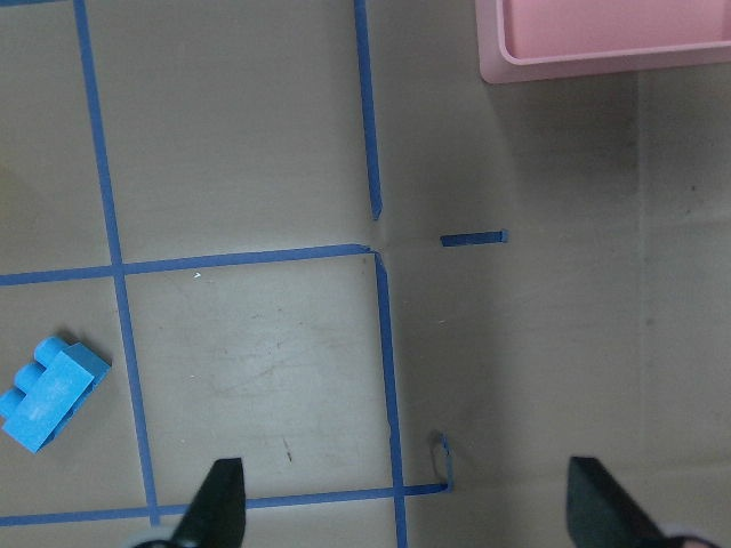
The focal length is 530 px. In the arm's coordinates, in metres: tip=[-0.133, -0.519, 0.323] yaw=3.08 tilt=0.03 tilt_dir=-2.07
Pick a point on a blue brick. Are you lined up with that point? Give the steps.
Blue brick: at (51, 387)
Going straight down, the gripper lands at: (380, 306)
Offset right in the picture ≈ -0.294 m
Offset up in the picture ≈ -0.062 m
Picture right, in the arm's axes = (cos(yaw), sin(yaw)) = (cos(3.08), sin(3.08)) = (-0.998, 0.062)
Picture up, in the arm's axes = (-sin(yaw), cos(yaw)) = (-0.062, -0.998)
Move = offset right × picture right + offset up × picture up = -0.294 × (-0.998, 0.062) + (-0.062) × (-0.062, -0.998) = (0.297, 0.044) m
New position = tip + move = (-0.133, -0.519) + (0.297, 0.044) = (0.164, -0.475) m
Length of the move = √(0.297² + 0.044²) = 0.300 m
Lined up (within 0.02 m)? 0.300 ≥ 0.02, so no
